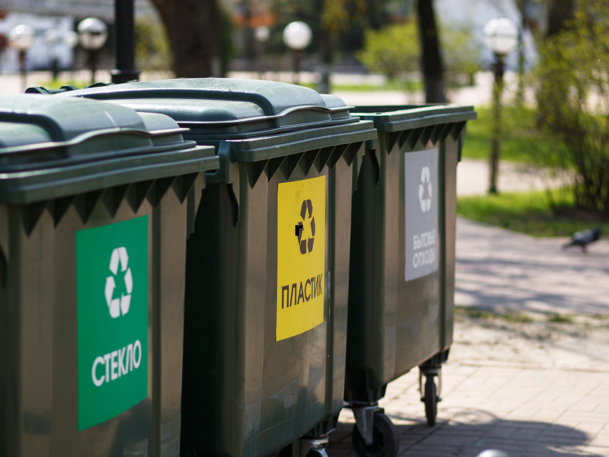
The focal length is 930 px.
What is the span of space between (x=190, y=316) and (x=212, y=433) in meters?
0.45

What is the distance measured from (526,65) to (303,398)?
11284 mm

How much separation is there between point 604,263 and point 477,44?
62.0 ft

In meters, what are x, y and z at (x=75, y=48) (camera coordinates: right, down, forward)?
(-11.91, -9.34, 48.33)

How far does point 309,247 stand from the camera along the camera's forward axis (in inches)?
154

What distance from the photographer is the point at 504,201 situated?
50.2ft

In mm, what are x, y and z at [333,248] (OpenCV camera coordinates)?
(129, 88, 4145)

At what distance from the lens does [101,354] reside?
2731 mm

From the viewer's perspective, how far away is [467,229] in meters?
12.6

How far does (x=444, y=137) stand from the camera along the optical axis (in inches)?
208

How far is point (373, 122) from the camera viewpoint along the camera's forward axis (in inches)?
180

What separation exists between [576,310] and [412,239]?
3.58 meters

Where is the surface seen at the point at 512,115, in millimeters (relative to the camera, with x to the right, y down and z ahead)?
(3099, -1680, 13895)

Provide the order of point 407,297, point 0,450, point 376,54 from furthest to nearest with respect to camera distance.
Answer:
point 376,54 → point 407,297 → point 0,450

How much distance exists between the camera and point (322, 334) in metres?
4.09

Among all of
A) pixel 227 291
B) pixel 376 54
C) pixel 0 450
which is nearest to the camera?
pixel 0 450

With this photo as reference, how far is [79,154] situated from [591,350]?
5.14 meters

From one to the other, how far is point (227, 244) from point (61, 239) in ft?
3.08

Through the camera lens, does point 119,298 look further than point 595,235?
No

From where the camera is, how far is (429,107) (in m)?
5.24

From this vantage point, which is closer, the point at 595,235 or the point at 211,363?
the point at 211,363

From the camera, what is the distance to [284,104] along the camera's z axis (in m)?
3.78

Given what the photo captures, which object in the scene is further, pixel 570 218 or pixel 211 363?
pixel 570 218
